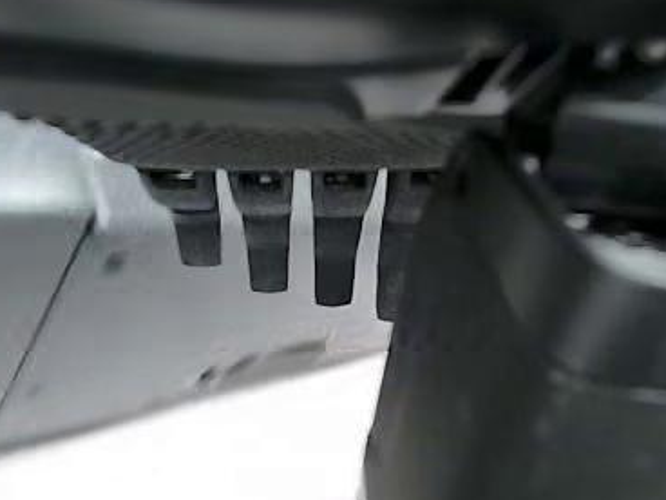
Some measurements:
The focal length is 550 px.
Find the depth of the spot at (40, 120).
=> The spot at (40, 120) sits about 6.9 cm away.
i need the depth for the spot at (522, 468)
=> About 6.5 cm from the camera.
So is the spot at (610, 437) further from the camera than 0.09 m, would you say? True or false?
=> false
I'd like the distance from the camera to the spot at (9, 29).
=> Looks like 5.5 cm.
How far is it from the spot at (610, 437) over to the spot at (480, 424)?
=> Just about 1.4 cm.
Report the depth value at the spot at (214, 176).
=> It's roughly 11.6 cm from the lens.
